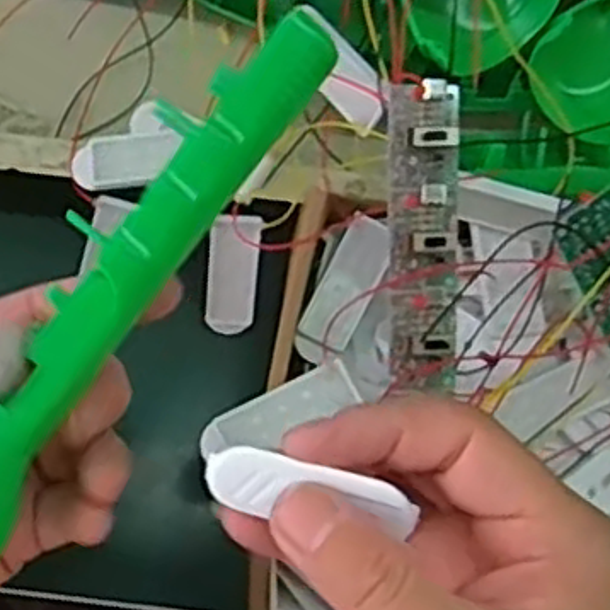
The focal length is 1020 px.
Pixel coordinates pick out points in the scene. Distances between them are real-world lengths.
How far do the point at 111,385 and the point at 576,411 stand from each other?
186 mm

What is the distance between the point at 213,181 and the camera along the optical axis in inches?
9.64

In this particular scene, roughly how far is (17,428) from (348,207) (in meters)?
0.187

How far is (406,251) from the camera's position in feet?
1.158

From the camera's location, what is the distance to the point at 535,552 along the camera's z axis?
9.45 inches

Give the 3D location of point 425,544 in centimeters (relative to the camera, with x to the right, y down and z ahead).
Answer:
(3.0, 6.2, 26.7)

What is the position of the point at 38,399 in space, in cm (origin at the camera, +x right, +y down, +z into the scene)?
(-6.4, 2.3, 23.9)

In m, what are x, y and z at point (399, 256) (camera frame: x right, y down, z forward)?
(0.031, -0.016, 0.356)

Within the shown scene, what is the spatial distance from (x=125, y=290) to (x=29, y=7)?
0.225m

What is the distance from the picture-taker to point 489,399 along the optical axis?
38.1 cm

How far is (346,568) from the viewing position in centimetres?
22.7

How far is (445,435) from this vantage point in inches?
9.55

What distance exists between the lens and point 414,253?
353mm

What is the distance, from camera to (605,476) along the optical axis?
38.6cm

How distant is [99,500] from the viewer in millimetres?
253

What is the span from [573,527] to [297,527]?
6.1cm
